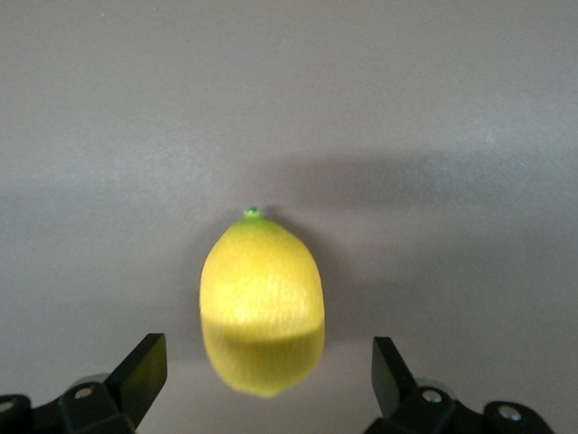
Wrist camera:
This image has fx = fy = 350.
Question: how long is the lemon
A rough figure will do. Tell me briefly.
Answer: 9 centimetres or so.

Question: Work out how far the lemon is from the camera's viewpoint. A rough figure will do. Tell me briefly.
Answer: That's 16 centimetres.

Question: The lemon — how wide is it in reality? A rough figure will do. Tell me briefly.
Answer: Looks like 6 centimetres.

